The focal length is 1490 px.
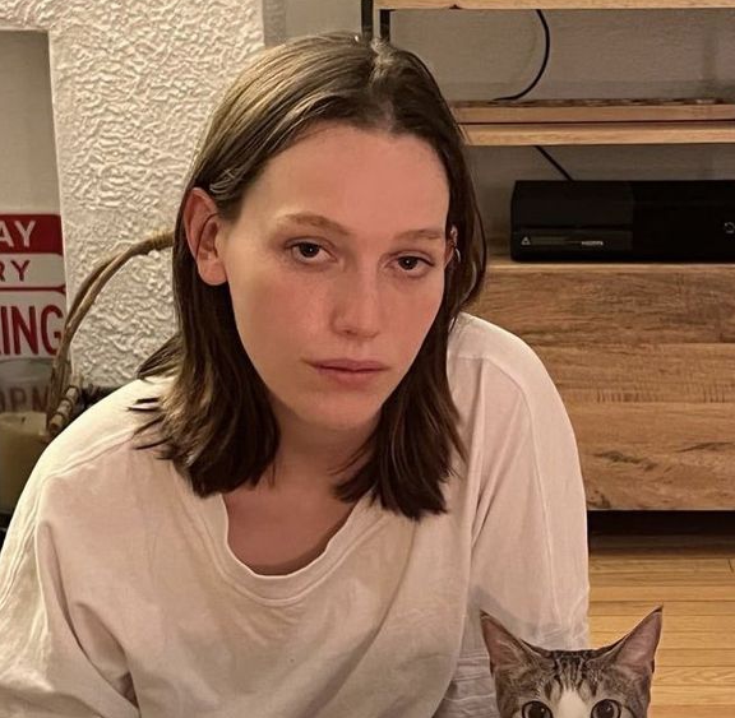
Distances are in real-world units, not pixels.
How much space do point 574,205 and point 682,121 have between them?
239 mm

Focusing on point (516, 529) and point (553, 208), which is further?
point (553, 208)

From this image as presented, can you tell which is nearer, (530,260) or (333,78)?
(333,78)

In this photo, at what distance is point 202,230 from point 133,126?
63.7 inches

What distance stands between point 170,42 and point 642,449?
109cm

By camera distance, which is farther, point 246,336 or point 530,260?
point 530,260

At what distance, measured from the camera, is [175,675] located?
1.15 metres

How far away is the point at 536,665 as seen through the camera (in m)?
1.05

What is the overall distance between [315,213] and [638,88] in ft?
6.83

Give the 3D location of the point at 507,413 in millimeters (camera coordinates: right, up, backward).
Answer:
(111, -44, -1192)

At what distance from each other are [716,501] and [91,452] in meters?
1.72

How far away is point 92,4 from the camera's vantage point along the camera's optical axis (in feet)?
8.59

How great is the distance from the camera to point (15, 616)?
44.4 inches

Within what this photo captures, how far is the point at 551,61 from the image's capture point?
2942 mm

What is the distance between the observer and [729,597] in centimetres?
248

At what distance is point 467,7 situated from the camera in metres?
2.50

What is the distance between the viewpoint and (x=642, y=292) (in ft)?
8.41

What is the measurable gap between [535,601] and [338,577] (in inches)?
6.3

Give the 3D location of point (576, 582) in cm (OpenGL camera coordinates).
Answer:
(17, -18, -121)

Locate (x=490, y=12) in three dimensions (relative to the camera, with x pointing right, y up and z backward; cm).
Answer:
(24, 68, -293)

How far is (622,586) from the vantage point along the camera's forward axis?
253cm
